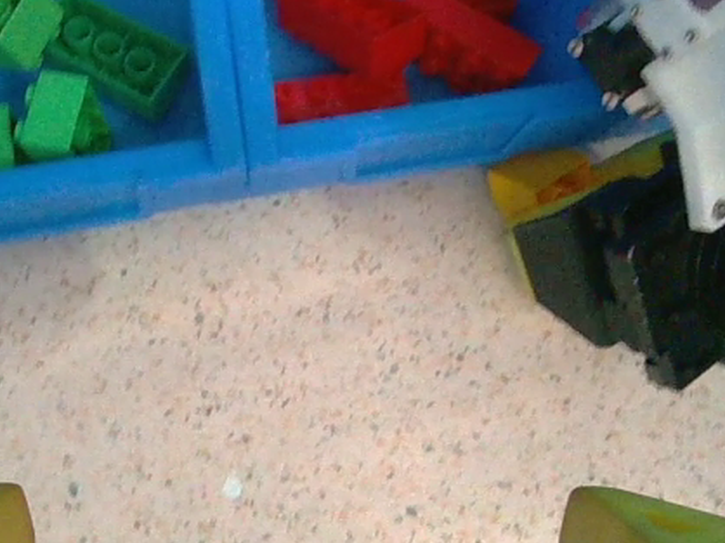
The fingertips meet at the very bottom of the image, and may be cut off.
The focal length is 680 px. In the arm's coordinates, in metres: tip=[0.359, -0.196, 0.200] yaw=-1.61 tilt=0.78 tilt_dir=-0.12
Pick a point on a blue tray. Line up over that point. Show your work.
Blue tray: pixel (58, 198)
Where the gripper would land: (260, 500)
Gap right in the picture ≈ -0.077 m
Gap up in the picture ≈ 0.105 m
Picture right, in the arm's axes = (cos(yaw), sin(yaw)) = (cos(-1.61), sin(-1.61)) = (-0.039, -0.999)
Picture up, in the arm's axes = (-sin(yaw), cos(yaw)) = (0.999, -0.039)
Move = gap right * picture right + gap up * picture up = -0.077 * (-0.039, -0.999) + 0.105 * (0.999, -0.039) = (0.108, 0.073) m
Target = tip + move = (0.359, -0.196) + (0.108, 0.073) = (0.467, -0.123) m
Length of the move = sqrt(0.108^2 + 0.073^2) = 0.130 m
Already lined up (within 0.02 m)? 0.130 >= 0.02, so no
